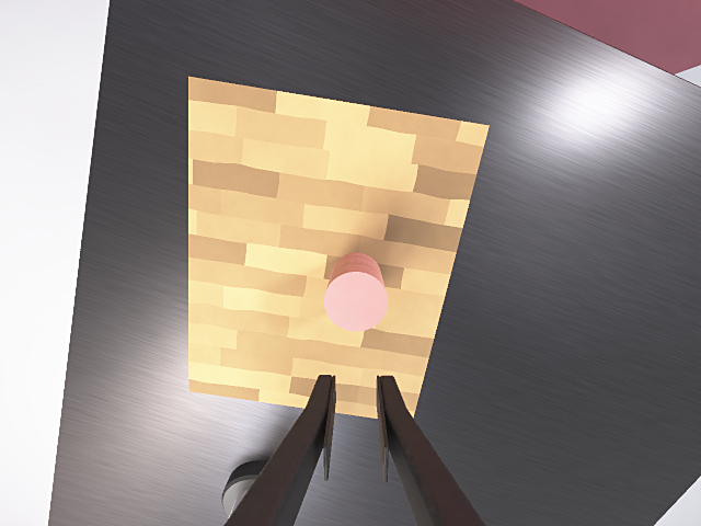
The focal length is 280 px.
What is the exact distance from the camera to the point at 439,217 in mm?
259

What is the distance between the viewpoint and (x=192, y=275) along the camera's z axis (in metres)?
0.280

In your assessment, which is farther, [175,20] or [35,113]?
[35,113]

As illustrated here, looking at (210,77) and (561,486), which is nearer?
(210,77)

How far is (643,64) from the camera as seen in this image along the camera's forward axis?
0.224 metres

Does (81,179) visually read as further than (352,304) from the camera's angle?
Yes

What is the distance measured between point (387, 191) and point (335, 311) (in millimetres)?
119

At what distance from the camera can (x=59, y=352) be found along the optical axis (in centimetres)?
104.0

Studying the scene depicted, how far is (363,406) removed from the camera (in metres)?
0.317

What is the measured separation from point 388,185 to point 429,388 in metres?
0.224

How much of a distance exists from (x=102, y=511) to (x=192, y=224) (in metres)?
0.424

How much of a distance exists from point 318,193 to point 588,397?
1.202 ft

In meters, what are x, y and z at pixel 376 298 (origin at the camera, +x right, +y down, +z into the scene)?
(0.020, 0.027, 0.213)

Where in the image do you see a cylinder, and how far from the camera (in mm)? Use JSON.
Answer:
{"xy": [356, 293], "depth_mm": 212}

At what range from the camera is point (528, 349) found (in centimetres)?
29.4

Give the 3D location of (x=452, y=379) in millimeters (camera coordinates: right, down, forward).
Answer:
(113, 128, 306)

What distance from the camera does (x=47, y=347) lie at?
1.036 meters

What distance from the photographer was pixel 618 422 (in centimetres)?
31.5
